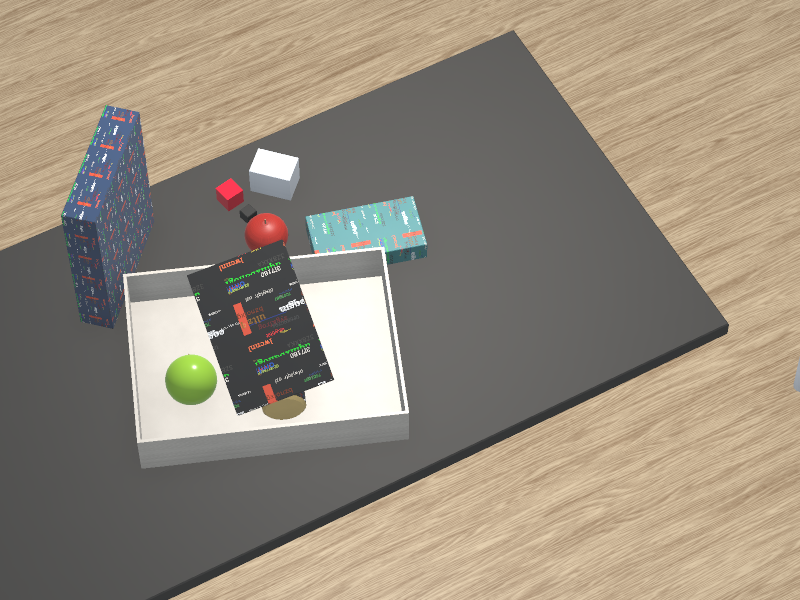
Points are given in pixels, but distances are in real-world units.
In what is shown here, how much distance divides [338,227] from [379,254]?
0.322 feet

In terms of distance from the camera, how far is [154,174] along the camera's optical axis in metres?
5.313

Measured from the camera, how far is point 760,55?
5.477 metres

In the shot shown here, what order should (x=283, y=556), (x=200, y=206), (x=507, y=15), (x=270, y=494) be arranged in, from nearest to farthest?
(x=270, y=494), (x=200, y=206), (x=283, y=556), (x=507, y=15)

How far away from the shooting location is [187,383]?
13.016 feet

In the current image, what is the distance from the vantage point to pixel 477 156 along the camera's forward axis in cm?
428.7

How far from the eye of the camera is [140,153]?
13.257ft

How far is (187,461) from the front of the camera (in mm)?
3968

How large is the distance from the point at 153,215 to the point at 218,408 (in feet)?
1.196

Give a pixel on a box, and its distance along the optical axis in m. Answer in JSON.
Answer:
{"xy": [274, 174], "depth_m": 4.201}

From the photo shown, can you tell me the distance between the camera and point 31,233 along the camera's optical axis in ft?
17.174

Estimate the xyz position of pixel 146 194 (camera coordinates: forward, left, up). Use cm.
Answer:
(413.1, 39.1, 16.3)

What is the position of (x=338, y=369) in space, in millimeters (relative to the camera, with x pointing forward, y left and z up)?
(4061, 93, -105)

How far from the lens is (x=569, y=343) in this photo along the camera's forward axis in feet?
13.417

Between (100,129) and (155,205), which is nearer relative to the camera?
(100,129)

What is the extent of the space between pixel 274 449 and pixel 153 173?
1.456 metres

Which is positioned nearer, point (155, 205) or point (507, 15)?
point (155, 205)

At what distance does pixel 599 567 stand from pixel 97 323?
3.877 ft
